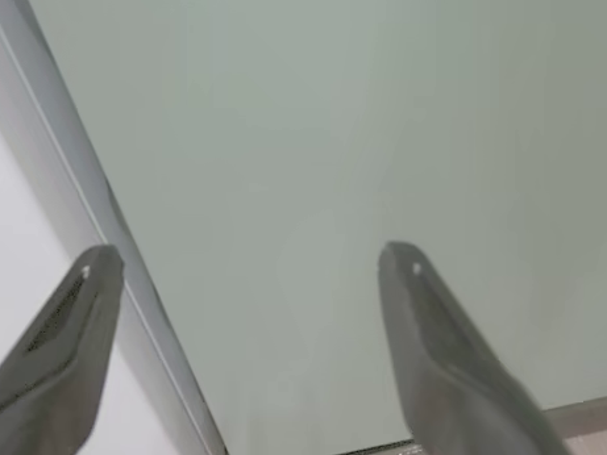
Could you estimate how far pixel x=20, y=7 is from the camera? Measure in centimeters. 29.5 cm.
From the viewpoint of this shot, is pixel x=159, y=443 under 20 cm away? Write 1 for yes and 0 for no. 0
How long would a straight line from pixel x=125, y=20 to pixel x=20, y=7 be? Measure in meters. 0.053 m.
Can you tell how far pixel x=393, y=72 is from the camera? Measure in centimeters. 33.1 cm.
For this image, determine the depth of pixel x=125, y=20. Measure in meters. 0.293 m.
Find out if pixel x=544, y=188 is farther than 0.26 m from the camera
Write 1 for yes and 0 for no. 1
